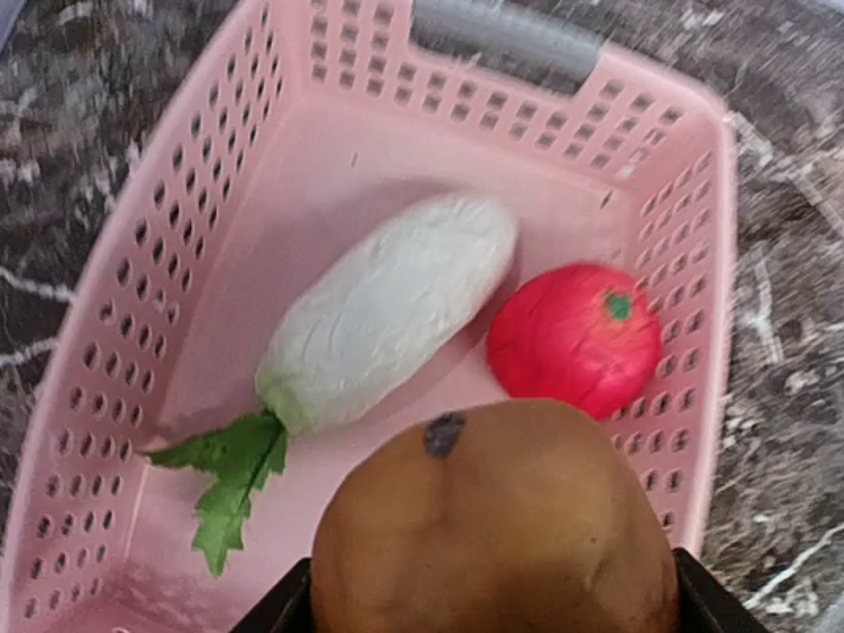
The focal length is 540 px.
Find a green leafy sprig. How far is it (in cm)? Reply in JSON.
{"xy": [228, 477], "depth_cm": 17.5}
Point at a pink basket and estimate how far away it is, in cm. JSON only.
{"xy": [704, 231], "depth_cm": 20.3}
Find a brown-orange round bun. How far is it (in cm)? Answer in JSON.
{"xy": [495, 540], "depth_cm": 6.4}
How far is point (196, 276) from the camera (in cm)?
21.0
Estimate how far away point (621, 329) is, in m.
0.188
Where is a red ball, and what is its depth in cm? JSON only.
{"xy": [574, 339], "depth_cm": 18.7}
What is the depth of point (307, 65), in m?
0.241
